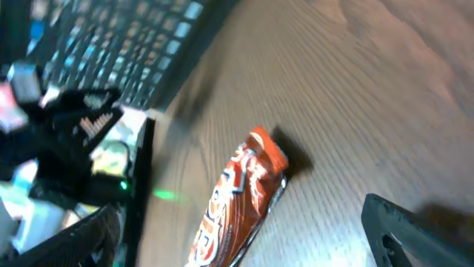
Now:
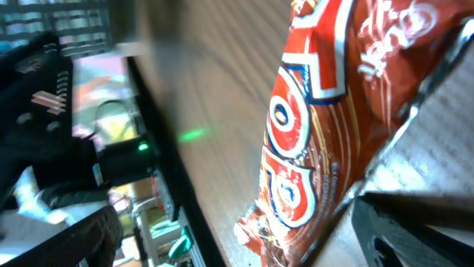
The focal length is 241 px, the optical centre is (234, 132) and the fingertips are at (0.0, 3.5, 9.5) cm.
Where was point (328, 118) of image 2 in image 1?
[233, 200]
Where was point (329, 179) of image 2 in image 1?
[227, 235]
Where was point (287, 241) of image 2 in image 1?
out of view
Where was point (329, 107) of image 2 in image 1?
[234, 195]
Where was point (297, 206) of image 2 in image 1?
[208, 250]
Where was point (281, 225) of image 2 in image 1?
[196, 264]
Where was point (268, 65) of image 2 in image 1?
[220, 169]
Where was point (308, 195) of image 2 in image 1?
[215, 242]
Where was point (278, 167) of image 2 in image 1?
[206, 225]
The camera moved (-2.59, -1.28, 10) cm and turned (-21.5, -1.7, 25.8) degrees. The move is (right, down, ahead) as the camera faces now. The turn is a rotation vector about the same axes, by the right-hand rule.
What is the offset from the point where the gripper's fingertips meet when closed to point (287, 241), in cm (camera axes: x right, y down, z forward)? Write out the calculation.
Match in image 1: out of view, so can't triangulate
Depth by eye ≈ 11.3 cm
Right of the camera = (x − centre x) × depth ÷ focal length = (287 − 234) × 11.3 ÷ 241 = 2.5 cm
Down from the camera = (y − centre y) × depth ÷ focal length = (241 − 132) × 11.3 ÷ 241 = 5.1 cm
Offset = (right, down, depth) − fingertips = (2.5, 5.1, 11.3) − (0.0, 3.5, 9.5) = (2.5, 1.6, 1.8) cm
Between the fingers? no
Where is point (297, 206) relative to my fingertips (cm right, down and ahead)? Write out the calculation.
Match in image 1: (208, 250)
Lens distortion: small
With the camera's turn undone = (208, 250) rotated by (21.5, 1.7, -25.8) degrees = (247, 152)
Parallax in y = 152 − 206 = -54 px
Pixels from centre = 152 − 132 = 20 px
Depth = (focal length × move down − pixels from centre × move ahead) ÷ parallax = (241 × (-1.28) − 20 × 10) ÷ (-54) = (-308.48 − 200) ÷ (-54) = -508.48 ÷ (-54) = 9.4 cm
Right of the camera = (x − centre x) × depth ÷ focal length = (297 − 234) × 9.4 ÷ 241 = 2.5 cm
Down from the camera = (y − centre y) × depth ÷ focal length = (206 − 132) × 9.4 ÷ 241 = 2.9 cm
Offset = (right, down, depth) − fingertips = (2.5, 2.9, 9.4) − (0.0, 3.5, 9.5) = (2.5, -0.6, -0.1) cm
Between the fingers? maybe
